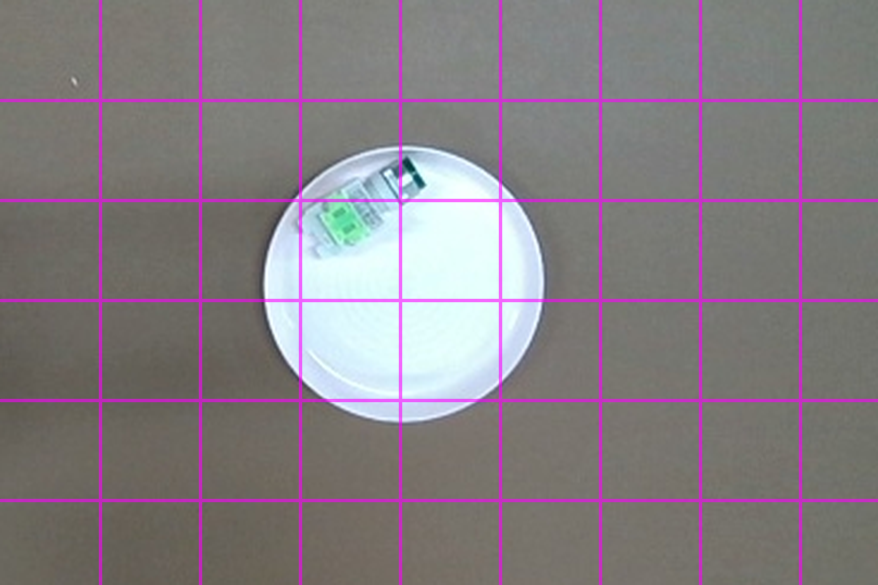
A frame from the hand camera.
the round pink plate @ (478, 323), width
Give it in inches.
Somewhere near 7.4 inches.
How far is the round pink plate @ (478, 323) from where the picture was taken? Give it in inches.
The depth is 24.9 inches.
